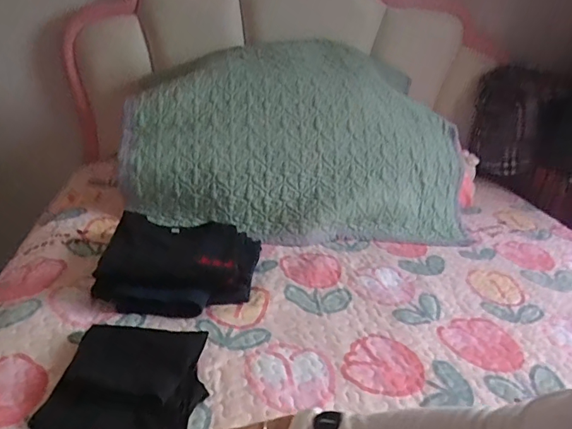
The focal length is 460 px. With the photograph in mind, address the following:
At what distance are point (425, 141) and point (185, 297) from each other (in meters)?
0.785

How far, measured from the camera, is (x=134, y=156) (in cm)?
105.8

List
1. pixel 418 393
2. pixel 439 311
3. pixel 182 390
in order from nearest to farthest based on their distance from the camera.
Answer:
pixel 182 390 → pixel 418 393 → pixel 439 311

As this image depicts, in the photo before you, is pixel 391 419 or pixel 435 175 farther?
pixel 435 175

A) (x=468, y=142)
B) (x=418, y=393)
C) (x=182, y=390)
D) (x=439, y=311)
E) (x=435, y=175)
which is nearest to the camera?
(x=182, y=390)

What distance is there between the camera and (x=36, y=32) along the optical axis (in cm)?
136.3

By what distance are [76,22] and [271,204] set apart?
2.735ft

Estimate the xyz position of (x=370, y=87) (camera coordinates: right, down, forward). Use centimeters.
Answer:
(22.6, -34.1, 122.8)

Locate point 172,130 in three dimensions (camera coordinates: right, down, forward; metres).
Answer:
(-0.271, -0.202, 1.097)

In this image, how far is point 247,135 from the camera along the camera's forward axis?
1123mm

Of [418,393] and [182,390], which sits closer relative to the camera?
[182,390]

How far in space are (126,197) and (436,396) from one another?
80.5cm

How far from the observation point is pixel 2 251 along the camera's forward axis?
1543 millimetres

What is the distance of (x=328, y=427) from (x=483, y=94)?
5.627 feet

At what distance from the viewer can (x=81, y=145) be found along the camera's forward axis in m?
1.544

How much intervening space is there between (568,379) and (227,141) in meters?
0.838

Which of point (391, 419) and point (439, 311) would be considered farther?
point (439, 311)

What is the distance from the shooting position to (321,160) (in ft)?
3.770

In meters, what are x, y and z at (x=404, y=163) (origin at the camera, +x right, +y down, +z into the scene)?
(0.310, -0.133, 1.200)

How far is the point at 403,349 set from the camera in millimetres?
796

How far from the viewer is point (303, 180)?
113.3 centimetres

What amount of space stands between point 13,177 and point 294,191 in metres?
1.010

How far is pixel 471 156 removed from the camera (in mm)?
1452
